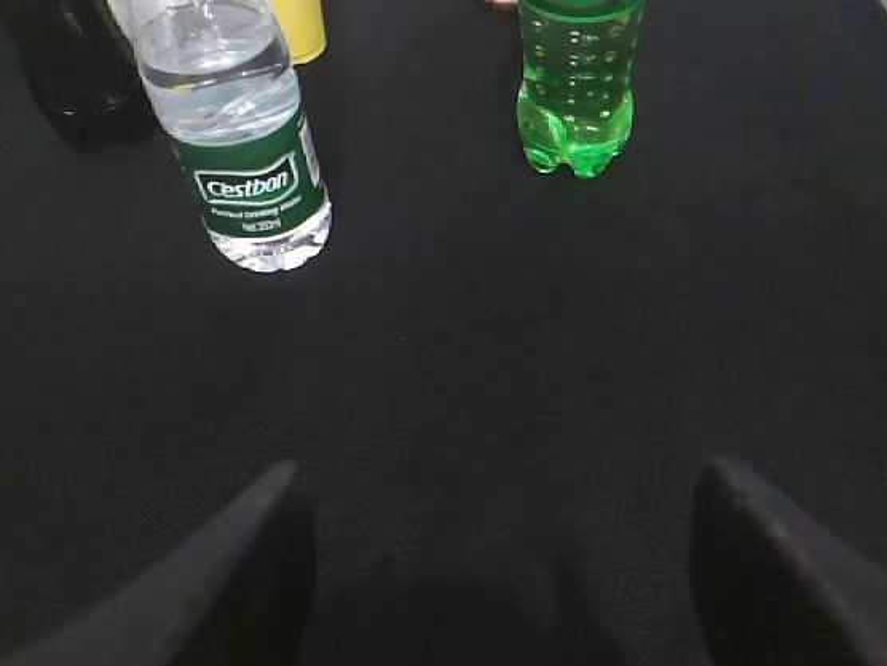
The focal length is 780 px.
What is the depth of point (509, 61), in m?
0.46
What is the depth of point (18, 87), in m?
0.44
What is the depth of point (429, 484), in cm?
28.6
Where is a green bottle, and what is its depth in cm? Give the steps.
Pixel: (584, 88)
Edge pixels: (520, 87), (634, 89)
Apparent size = sqrt((634 - 520)^2 + (89 - 87)^2) = 114 px
Actual size: about 5.5 cm
Depth = focal length * actual size / apparent size = 780 * 5.5 / 114 = 37.6 cm
